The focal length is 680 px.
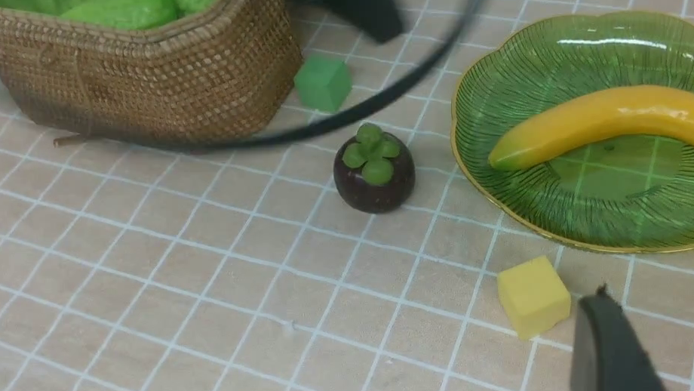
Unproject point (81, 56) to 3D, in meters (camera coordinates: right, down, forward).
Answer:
(-0.207, -0.110, 0.555)

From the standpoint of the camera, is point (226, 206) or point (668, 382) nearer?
point (668, 382)

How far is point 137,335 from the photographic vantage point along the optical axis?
0.509 m

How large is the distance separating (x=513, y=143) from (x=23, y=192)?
0.427 meters

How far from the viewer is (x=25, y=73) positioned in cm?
61.3

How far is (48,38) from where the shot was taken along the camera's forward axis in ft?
1.831

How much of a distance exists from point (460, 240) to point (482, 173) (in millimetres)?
56

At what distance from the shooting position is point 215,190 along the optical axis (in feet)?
1.918

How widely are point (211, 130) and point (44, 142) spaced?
0.184 meters

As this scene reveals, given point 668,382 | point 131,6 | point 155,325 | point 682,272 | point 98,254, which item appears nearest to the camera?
point 668,382

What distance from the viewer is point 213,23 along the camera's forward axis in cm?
52.0

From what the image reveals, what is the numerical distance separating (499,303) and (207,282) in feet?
0.713

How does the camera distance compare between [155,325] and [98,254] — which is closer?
[155,325]

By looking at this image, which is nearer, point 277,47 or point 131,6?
point 277,47

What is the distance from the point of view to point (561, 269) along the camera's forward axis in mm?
475

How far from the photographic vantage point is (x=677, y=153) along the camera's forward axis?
0.516 meters

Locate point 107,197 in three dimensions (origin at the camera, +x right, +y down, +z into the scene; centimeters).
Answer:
(-20.3, 0.1, 60.3)

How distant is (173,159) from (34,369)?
7.92 inches

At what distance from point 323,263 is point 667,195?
0.261 meters

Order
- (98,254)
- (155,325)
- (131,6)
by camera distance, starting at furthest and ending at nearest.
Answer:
(131,6) > (98,254) > (155,325)

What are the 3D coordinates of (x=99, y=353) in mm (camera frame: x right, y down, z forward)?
(-175, 112, 505)

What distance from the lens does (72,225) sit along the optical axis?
1.934ft

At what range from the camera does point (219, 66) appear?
21.28 inches
